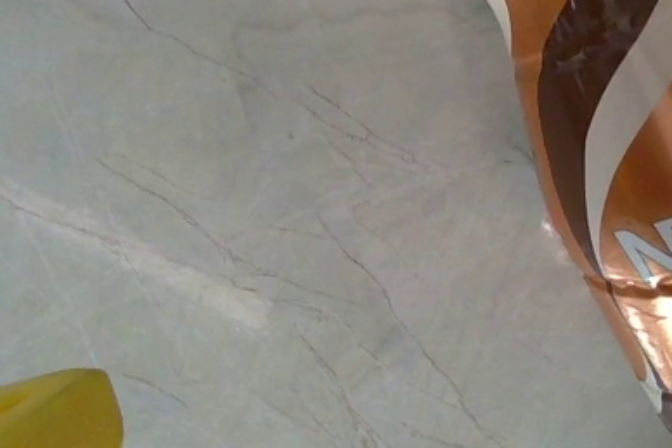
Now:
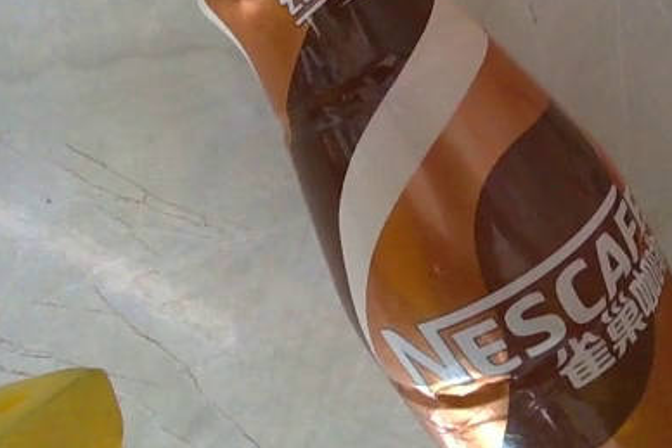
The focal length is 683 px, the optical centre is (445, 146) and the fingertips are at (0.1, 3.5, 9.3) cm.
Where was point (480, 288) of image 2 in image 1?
out of view
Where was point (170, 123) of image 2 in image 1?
[394, 72]
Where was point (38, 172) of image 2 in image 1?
[286, 111]
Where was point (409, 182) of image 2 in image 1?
[657, 104]
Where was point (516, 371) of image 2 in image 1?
out of view
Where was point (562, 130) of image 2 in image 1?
out of view
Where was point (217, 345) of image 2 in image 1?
[410, 270]
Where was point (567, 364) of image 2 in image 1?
out of view
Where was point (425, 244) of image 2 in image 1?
[666, 157]
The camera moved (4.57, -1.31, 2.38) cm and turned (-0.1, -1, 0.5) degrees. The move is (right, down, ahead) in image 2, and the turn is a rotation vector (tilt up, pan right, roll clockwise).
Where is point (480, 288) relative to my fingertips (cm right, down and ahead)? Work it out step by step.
In image 1: out of view, so can't triangulate
Depth by eye ~ 10.1 cm
Right of the camera = (x - centre x) * depth / focal length = (480 - 445) * 10.1 / 683 = 0.5 cm
Down from the camera = (y - centre y) * depth / focal length = (288 - 146) * 10.1 / 683 = 2.1 cm
From the fingertips = (right, down, depth) - fingertips = (0.5, 2.1, 10.1) - (0.1, 3.5, 9.3) = (0.4, -1.4, 0.8) cm
Between the fingers? maybe
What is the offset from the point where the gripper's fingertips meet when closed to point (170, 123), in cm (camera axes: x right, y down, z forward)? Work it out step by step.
In image 1: (394, 72)
Lens distortion: small
With the camera's turn undone = (394, 72) rotated by (0.1, 1, -0.5) degrees = (405, 71)
Disparity in x = 405 - 170 = 235 px
Pixels from centre = 405 - 445 = -40 px
Depth = (focal length * move right - pixels from centre * move ahead) / disparity = (683 * 4.57 - (-40) * 2.38) / 235 = (3121.31 - (-95.2)) / 235 = 3216.51 / 235 = 13.7 cm
Right of the camera = (x - centre x) * depth / focal length = (170 - 445) * 13.7 / 683 = -5.5 cm
Down from the camera = (y - centre y) * depth / focal length = (123 - 146) * 13.7 / 683 = -0.5 cm
From the fingertips = (right, down, depth) - fingertips = (-5.5, -0.5, 13.7) - (0.1, 3.5, 9.3) = (-5.6, -4.0, 4.4) cm
Between the fingers? no
